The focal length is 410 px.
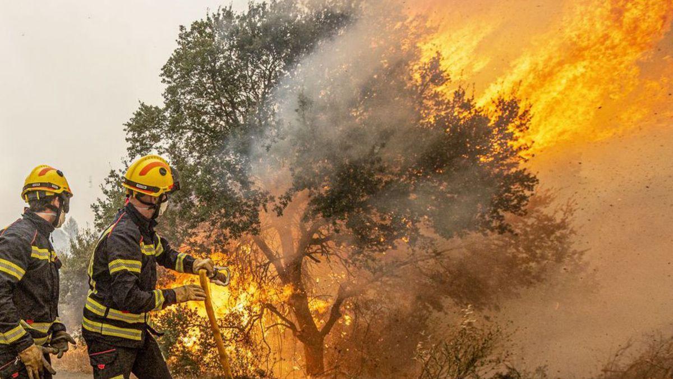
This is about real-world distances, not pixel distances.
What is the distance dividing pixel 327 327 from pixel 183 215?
4.52 m

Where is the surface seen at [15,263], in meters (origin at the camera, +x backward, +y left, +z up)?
(-3.34, 2.62, -0.61)

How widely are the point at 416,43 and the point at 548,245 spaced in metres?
6.26

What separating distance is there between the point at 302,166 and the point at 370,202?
169cm

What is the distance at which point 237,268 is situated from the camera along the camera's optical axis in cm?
1030

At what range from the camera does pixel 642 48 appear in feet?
32.1

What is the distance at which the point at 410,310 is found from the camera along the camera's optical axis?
10531mm

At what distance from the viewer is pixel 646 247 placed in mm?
10547

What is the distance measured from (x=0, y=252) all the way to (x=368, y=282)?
793 centimetres

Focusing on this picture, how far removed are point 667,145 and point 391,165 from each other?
742 centimetres

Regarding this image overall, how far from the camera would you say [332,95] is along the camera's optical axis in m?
9.05

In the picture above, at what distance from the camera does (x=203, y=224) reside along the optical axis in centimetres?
958

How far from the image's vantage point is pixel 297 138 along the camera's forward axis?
8.81 metres

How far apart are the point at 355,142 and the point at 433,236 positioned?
11.1ft

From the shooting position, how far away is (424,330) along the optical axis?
10.1 metres

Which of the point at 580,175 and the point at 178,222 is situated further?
the point at 580,175

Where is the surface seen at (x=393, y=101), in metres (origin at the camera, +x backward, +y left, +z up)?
(-9.05, -1.28, 1.94)

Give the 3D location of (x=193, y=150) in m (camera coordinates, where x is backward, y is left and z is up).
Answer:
(-9.77, 3.42, 0.94)

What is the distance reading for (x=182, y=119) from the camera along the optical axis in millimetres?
9617

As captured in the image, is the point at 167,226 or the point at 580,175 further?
the point at 580,175

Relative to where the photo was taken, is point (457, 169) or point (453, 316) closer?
point (457, 169)
